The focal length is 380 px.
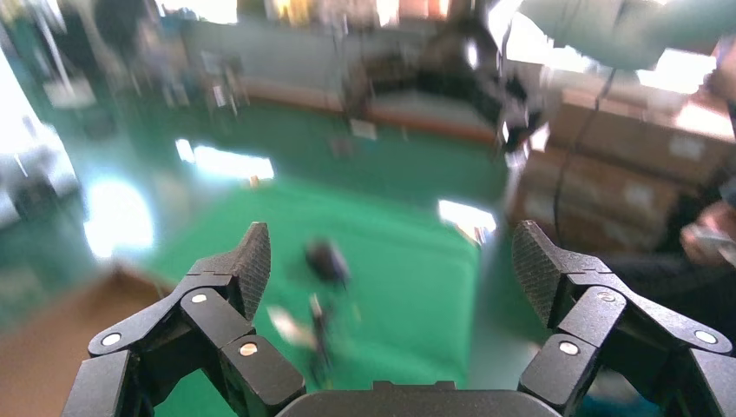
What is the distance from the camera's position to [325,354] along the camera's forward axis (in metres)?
0.513

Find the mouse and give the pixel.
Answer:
(325,259)
